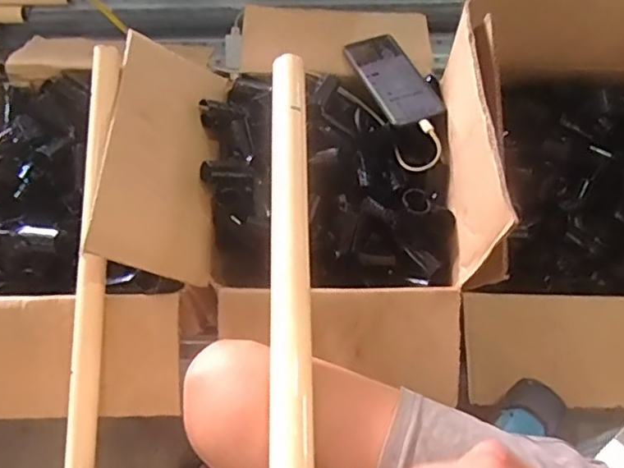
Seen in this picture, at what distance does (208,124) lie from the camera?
72.7cm

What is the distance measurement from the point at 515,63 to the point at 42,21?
779mm

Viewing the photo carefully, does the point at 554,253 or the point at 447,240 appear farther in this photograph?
the point at 554,253

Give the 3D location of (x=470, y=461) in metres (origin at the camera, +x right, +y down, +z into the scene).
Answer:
(0.084, 0.120, 0.313)

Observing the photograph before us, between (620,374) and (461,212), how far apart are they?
28.1cm

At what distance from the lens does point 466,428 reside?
0.409 metres

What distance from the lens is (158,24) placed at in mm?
1062

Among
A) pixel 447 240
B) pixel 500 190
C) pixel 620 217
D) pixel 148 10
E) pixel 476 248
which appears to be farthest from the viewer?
pixel 148 10

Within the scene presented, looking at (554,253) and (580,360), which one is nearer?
(580,360)

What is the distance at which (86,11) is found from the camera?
102.0 centimetres

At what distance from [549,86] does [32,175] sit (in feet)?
2.251

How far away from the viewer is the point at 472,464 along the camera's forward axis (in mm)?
311

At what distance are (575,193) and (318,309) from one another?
1.328 feet

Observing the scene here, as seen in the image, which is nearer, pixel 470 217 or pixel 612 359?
pixel 470 217

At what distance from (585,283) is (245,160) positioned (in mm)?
475

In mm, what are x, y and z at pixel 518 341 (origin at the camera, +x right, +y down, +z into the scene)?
(249, 129, 714)

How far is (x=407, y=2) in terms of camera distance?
3.402ft

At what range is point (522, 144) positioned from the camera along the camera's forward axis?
779 mm

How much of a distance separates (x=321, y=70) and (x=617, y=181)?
0.415 m

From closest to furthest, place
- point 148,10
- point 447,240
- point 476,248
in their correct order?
point 476,248 < point 447,240 < point 148,10

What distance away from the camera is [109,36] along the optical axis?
107.8 cm

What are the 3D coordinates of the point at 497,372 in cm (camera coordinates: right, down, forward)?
(22.0, 16.4, 70.4)

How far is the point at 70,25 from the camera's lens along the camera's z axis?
41.08 inches
